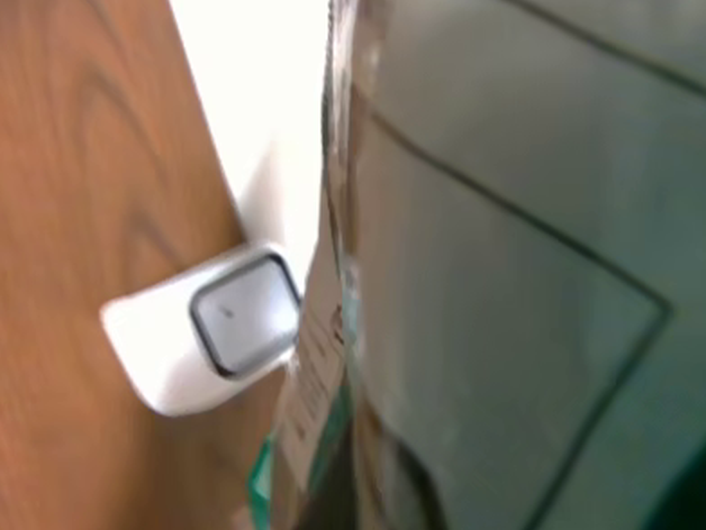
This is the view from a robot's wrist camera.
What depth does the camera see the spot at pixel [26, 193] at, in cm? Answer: 39.9 centimetres
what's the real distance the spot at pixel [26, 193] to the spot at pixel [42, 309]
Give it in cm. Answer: 7.8 centimetres
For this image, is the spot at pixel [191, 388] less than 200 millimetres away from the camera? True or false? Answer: false
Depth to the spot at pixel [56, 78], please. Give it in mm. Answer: 428 millimetres
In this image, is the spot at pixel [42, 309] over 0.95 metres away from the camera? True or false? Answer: false
